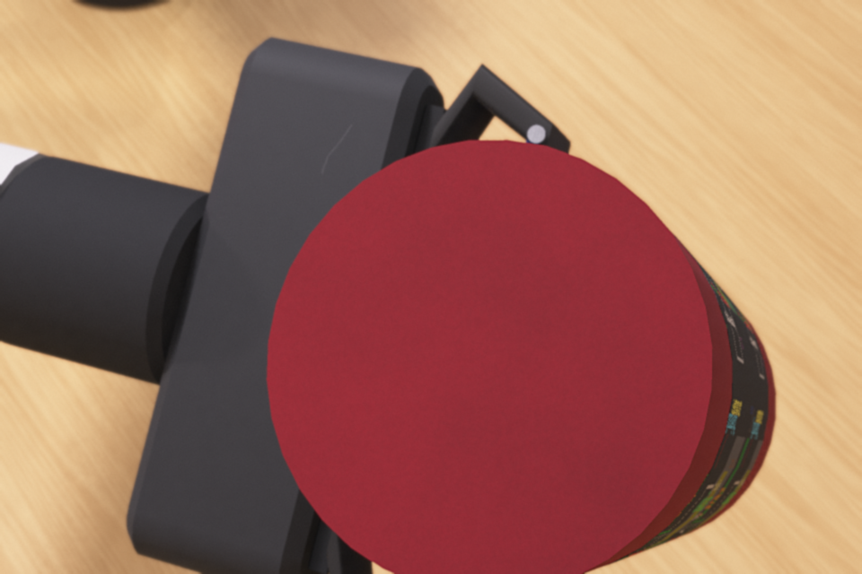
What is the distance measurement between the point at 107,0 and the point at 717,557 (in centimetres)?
44.6

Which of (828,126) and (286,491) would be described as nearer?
(286,491)

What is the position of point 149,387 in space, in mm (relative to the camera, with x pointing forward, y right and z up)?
(759, -126, -45)

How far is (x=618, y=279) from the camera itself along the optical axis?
27.9 cm

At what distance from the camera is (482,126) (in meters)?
0.45

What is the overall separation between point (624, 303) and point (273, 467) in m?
0.17

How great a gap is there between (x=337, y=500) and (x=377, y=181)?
0.06 m

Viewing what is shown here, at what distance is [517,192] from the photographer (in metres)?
0.28

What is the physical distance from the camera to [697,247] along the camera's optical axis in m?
0.81

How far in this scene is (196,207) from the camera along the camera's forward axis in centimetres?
44.6

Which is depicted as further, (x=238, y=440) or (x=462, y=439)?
(x=238, y=440)

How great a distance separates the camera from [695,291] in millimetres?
275

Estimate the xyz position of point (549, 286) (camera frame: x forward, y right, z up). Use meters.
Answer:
(0.282, 0.020, 0.000)

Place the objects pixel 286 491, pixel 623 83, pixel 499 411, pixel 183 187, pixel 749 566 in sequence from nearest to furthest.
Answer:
pixel 499 411 → pixel 286 491 → pixel 183 187 → pixel 749 566 → pixel 623 83

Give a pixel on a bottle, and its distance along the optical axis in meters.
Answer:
[511, 369], 0.282 meters

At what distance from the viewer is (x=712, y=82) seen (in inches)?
34.70

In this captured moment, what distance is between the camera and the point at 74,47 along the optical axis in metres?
0.90

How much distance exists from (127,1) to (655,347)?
686 mm
